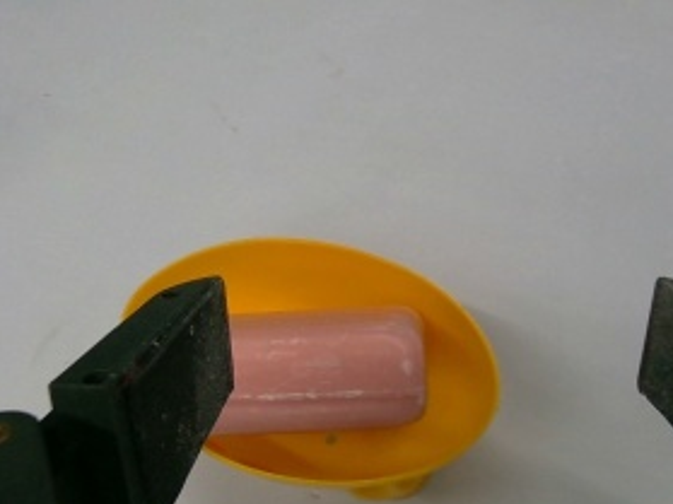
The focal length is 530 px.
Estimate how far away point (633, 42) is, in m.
0.29
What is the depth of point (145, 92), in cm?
33.8
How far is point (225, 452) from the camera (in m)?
0.15
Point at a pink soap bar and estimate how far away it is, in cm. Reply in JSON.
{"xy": [326, 365], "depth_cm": 13.5}
